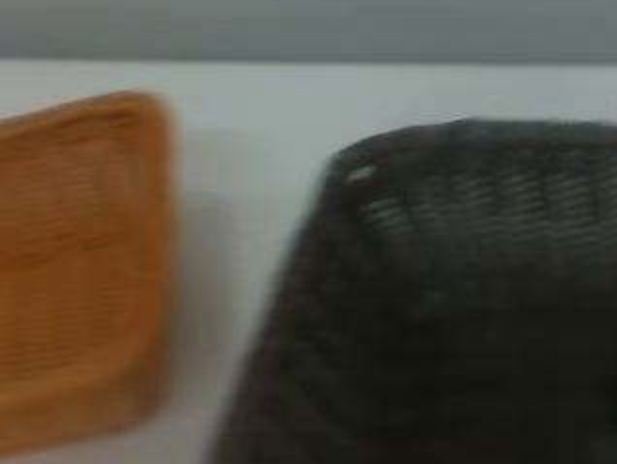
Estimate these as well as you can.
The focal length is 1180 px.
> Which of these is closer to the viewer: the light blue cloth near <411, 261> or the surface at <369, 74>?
I can't find the light blue cloth in this picture.
